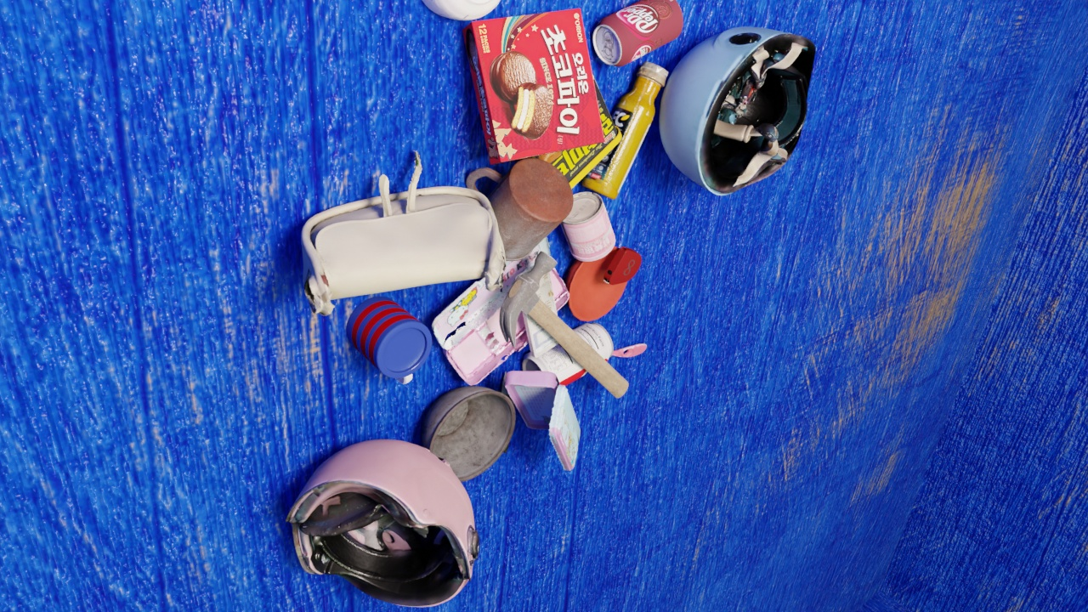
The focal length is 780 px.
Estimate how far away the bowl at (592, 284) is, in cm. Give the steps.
Opposite edges: (597, 260), (597, 319)
True span ≈ 9.0 cm
Span in the image = 319 − 260 = 59 px
Depth = focal length × true span ÷ span in the image = 780 × 9.0 ÷ 59 = 119.0 cm
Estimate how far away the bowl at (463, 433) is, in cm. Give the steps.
Opposite edges: (502, 393), (440, 458)
True span ≈ 12.7 cm
Span in the image = √((502 − 440)² + (458 − 393)²) = 90 px
Depth = focal length × true span ÷ span in the image = 780 × 12.7 ÷ 90 = 110.1 cm
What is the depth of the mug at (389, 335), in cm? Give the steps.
Opposite edges: (354, 309), (423, 363)
True span ≈ 10.7 cm
Span in the image = √((423 − 354)² + (363 − 309)²) = 88 px
Depth = focal length × true span ÷ span in the image = 780 × 10.7 ÷ 88 = 94.8 cm
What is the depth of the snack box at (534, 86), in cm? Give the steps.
Opposite edges: (521, 15), (547, 153)
True span ≈ 16.1 cm
Span in the image = √((547 − 521)² + (153 − 15)²) = 140 px
Depth = focal length × true span ÷ span in the image = 780 × 16.1 ÷ 140 = 89.7 cm
